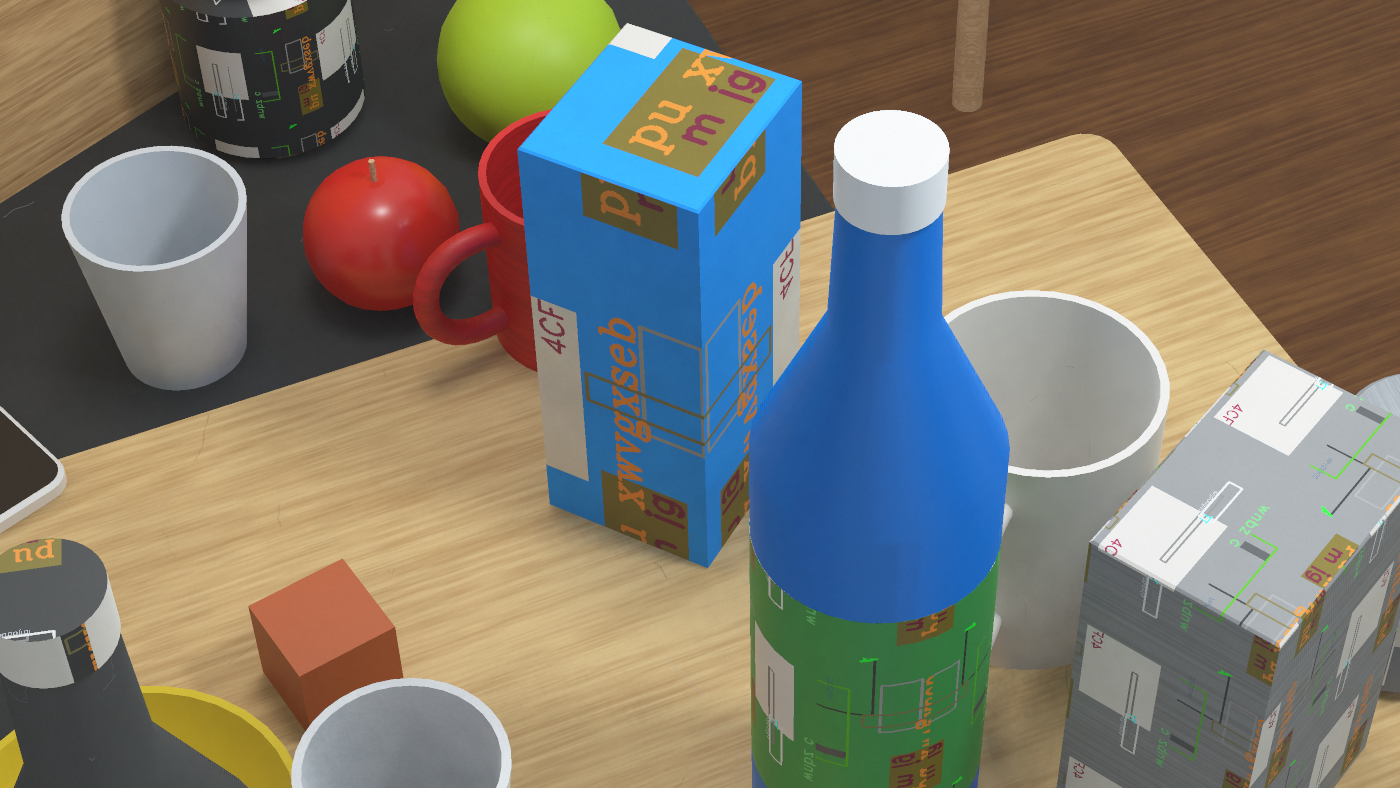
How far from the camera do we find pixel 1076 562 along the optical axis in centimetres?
92.3

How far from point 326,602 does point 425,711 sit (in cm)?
10.2

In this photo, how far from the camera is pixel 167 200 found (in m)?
1.065

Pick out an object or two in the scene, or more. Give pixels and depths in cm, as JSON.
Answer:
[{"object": "box", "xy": [662, 283], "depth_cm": 90.0}, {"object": "bottle", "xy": [876, 501], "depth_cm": 75.8}]

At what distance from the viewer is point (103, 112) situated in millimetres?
1164

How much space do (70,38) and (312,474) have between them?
23.1cm

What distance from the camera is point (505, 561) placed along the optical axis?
1.003 m

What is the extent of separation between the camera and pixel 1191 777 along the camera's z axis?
0.837m

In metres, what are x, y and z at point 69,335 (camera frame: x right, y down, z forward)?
(-0.254, -0.024, 1.090)

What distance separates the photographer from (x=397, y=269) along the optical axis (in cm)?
105.9

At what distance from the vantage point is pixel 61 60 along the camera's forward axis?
1130 millimetres

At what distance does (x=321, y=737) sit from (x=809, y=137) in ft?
5.565

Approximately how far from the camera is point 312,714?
0.939 m

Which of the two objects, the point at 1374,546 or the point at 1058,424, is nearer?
the point at 1374,546

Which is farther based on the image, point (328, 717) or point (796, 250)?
point (796, 250)

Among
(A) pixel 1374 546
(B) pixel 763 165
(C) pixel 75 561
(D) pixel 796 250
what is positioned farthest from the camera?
(D) pixel 796 250

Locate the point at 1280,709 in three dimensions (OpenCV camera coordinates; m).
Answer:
(0.173, 0.094, 0.806)

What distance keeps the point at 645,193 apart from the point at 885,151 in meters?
0.182
